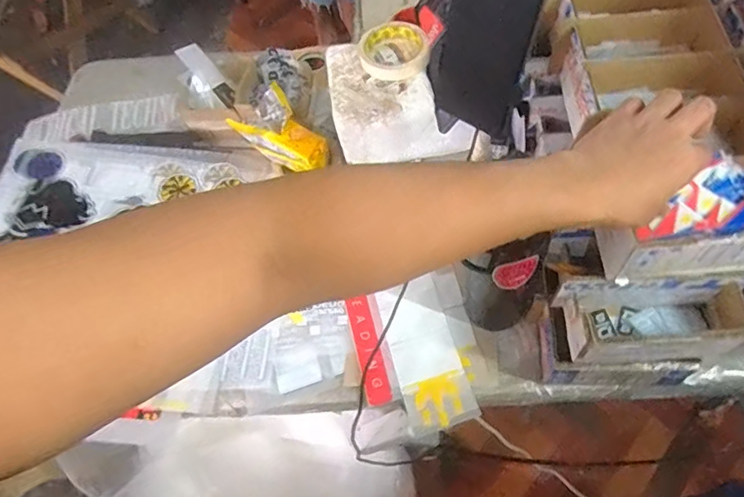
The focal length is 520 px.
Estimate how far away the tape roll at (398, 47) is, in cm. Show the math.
Edge pixels: (358, 51), (430, 51)
Real size: about 9.6 cm
Size in pixels = 430 - 358 = 72 px
Distance = focal length * real size / size in pixels = 520 * 9.6 / 72 = 69.3 cm
